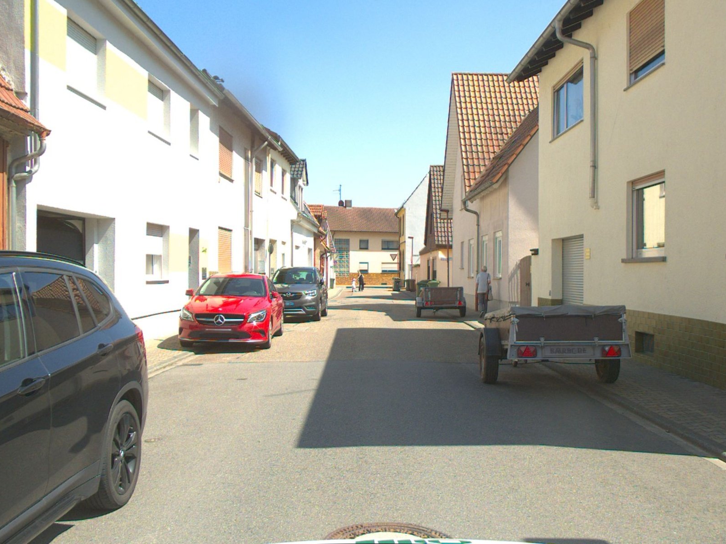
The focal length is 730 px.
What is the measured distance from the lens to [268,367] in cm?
1160

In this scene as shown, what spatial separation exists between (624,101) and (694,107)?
280 cm

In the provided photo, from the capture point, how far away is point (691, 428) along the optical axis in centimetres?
714

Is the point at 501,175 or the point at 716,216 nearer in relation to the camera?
the point at 716,216

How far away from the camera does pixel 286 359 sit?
12679mm

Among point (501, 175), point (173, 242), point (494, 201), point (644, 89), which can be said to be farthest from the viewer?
point (494, 201)

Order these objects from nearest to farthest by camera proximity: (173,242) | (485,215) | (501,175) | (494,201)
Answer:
(173,242)
(501,175)
(494,201)
(485,215)

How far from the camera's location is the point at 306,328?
19.4 meters

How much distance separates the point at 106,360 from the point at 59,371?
2.34ft

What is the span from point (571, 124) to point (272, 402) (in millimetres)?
11445

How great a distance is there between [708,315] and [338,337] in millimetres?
8582

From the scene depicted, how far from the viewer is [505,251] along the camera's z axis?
75.2ft

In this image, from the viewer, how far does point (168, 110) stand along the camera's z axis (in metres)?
16.6

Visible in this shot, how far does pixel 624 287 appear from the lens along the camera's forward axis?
12.7m

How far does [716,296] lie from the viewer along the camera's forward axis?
9.36m

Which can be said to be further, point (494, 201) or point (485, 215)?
point (485, 215)

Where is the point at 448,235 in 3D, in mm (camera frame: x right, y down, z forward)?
(4134, -1706, 35179)

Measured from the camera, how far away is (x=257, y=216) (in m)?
27.7

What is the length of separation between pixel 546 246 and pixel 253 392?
10.7m

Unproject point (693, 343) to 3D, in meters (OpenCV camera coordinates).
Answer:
(4.57, 0.95, 10.07)

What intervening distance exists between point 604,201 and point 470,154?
15.2 m

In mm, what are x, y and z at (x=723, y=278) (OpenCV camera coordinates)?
(4567, 82, 9215)

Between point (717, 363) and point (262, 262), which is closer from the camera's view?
point (717, 363)
